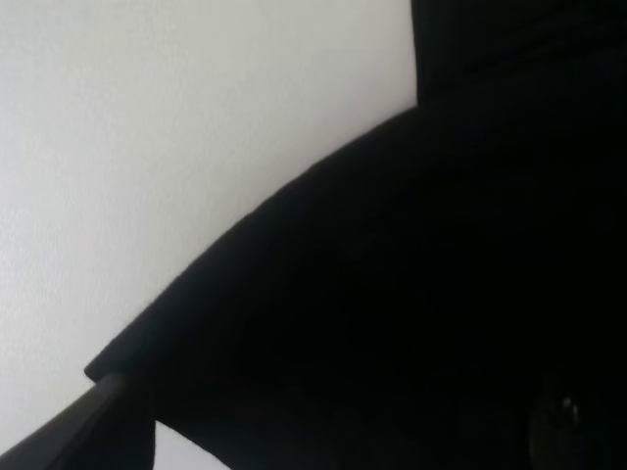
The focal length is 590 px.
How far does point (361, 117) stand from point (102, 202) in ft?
0.18

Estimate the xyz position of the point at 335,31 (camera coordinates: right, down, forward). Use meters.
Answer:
(0.003, -0.038, 0.109)

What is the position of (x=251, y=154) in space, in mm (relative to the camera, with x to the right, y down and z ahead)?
(-14, -17, 120)

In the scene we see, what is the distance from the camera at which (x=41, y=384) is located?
141 millimetres

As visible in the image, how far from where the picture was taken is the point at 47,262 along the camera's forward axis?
130mm

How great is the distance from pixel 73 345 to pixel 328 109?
0.08 m

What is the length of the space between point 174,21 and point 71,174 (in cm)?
3.8

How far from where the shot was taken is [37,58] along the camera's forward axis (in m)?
0.11

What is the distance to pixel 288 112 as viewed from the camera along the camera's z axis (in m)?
0.11

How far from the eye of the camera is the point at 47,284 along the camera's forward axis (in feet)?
0.43

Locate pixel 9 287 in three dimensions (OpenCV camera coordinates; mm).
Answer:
(-69, 11, 133)

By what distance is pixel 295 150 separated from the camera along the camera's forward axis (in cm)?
12.0

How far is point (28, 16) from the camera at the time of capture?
0.11 meters

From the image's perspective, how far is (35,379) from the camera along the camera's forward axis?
141 millimetres

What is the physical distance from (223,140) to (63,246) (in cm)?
4.3

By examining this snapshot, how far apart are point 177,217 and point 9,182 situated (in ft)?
0.11

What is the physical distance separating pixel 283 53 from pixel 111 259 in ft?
0.19

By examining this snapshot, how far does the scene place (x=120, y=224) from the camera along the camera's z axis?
127 mm
